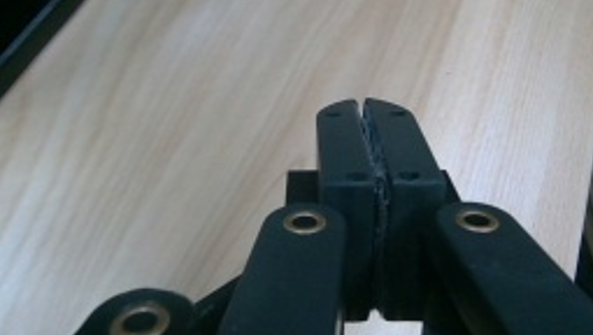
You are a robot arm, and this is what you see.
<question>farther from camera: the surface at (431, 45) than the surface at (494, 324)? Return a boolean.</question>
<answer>True</answer>
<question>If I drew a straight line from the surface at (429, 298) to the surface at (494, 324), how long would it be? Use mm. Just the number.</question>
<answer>26</answer>
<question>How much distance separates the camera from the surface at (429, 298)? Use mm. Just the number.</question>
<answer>84</answer>
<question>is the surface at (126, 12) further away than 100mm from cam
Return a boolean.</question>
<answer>True</answer>
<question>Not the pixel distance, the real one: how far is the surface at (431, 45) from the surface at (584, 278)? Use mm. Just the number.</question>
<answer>157</answer>
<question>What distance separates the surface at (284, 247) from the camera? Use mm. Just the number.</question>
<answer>73</answer>
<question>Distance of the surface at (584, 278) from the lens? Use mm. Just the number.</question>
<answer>273</answer>
